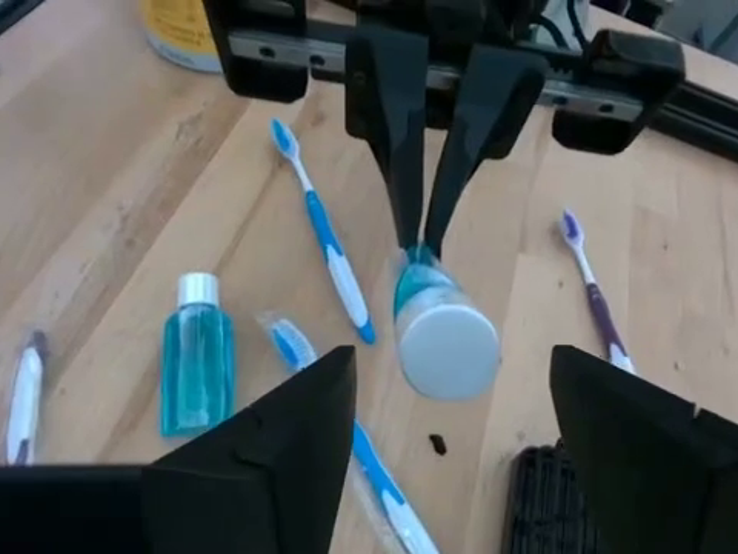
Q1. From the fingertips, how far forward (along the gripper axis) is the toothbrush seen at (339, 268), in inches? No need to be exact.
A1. 8 inches

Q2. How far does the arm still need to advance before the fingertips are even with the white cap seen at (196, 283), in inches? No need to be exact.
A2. 7 inches

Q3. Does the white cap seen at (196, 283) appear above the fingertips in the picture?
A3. Yes

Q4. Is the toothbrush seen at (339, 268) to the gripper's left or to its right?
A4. Left

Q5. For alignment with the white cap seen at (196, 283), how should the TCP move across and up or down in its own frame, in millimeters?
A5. 133 millimeters left, 48 millimeters down

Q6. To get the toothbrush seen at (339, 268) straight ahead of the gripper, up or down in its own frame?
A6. Down

